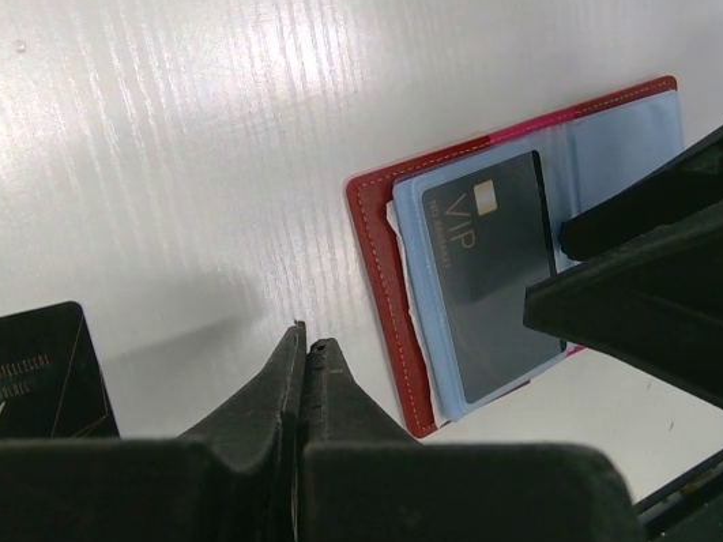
- the surface at (215, 117) depth value: 157 mm
- the surface at (27, 361) depth from viewpoint: 146 mm
- the surface at (475, 100) behind the surface at (154, 309) (depth): 37 mm
